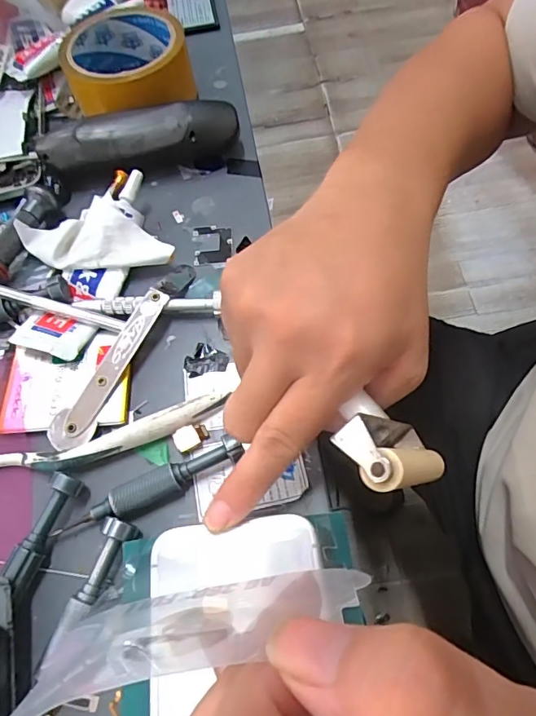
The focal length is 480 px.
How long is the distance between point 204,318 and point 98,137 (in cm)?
15.7

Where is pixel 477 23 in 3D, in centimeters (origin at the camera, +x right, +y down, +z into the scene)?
(14.3, -22.7, 32.9)

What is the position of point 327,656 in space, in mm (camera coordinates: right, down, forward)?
(12, 63, 102)

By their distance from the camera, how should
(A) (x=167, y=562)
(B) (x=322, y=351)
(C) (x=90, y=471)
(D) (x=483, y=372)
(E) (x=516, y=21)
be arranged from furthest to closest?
(D) (x=483, y=372)
(E) (x=516, y=21)
(C) (x=90, y=471)
(A) (x=167, y=562)
(B) (x=322, y=351)

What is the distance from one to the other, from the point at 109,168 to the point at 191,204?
0.066 meters

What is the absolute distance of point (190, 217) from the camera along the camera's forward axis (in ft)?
1.139

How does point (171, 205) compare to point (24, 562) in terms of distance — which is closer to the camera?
point (24, 562)

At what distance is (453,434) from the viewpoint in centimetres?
47.6

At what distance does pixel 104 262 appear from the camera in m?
0.315

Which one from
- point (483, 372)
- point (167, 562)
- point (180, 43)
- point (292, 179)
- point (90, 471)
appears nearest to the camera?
point (167, 562)

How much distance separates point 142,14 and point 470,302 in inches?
36.81

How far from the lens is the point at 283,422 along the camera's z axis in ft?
0.683

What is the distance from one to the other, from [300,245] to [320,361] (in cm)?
5.7

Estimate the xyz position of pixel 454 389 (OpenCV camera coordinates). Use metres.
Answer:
(0.189, 0.032, 0.492)

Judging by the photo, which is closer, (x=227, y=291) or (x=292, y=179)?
(x=227, y=291)

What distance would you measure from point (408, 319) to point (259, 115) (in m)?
1.493

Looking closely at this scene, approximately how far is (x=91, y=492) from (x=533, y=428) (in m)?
0.302

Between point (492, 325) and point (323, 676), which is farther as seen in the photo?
point (492, 325)

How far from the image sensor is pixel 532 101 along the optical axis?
320 mm

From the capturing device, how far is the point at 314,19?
1.816m

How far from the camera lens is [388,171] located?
0.238 metres

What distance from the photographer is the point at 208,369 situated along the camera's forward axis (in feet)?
0.956

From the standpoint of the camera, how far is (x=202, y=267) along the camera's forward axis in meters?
0.326
